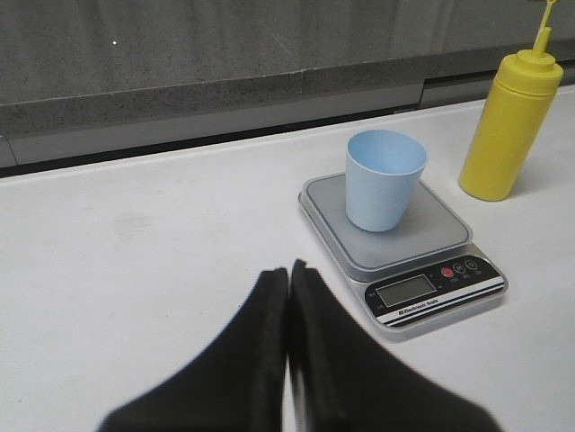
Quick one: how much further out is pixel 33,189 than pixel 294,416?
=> Depth difference is 24.6 cm.
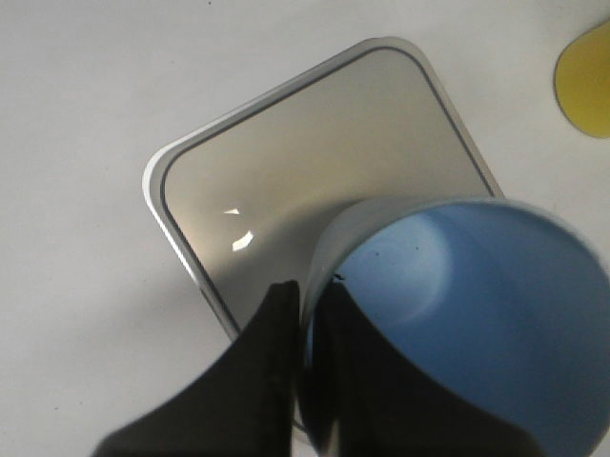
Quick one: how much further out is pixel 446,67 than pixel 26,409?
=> Depth difference is 5.1 cm.
